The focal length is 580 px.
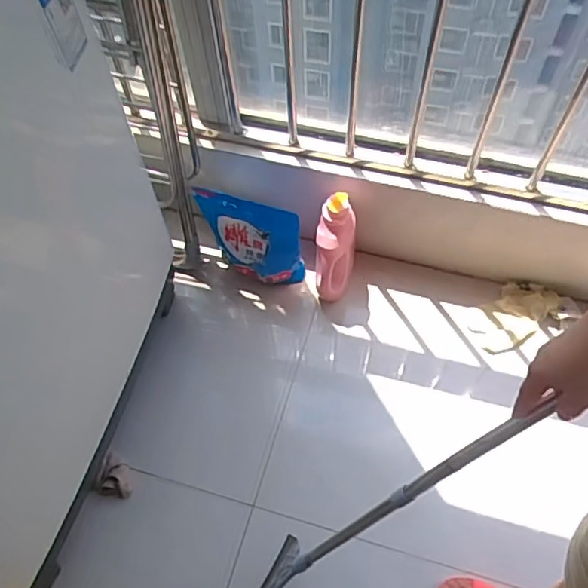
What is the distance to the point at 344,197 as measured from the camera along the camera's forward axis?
3.794ft

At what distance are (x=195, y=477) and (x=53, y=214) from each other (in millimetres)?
635

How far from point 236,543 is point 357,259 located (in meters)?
0.682

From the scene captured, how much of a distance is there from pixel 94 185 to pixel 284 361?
57.7cm

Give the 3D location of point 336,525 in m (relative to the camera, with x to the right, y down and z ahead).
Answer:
(0.082, 0.447, 1.127)

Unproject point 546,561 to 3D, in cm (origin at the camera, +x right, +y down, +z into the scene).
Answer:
(47.8, 50.8, 110.8)

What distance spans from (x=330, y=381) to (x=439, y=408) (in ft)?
0.785

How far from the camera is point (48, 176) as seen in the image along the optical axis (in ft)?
4.082

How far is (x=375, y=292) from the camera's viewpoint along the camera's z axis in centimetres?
138.3

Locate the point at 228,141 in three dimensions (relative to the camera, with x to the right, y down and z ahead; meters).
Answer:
(-0.143, -0.331, 1.267)

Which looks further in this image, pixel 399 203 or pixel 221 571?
pixel 399 203

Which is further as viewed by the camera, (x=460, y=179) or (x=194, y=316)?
(x=194, y=316)

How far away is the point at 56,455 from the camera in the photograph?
118.4 cm

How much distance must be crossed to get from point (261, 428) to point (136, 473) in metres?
0.271

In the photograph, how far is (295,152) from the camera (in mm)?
1240

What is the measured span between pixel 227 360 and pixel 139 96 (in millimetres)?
617

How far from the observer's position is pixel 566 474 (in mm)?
1129

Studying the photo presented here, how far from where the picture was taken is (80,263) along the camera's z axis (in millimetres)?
1301

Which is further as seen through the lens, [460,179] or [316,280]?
[316,280]

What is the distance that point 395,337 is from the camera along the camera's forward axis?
1.332 metres

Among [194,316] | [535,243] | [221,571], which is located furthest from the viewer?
[194,316]

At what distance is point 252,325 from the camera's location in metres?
1.365

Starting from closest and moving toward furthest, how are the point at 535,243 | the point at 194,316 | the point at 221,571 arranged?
the point at 221,571, the point at 535,243, the point at 194,316
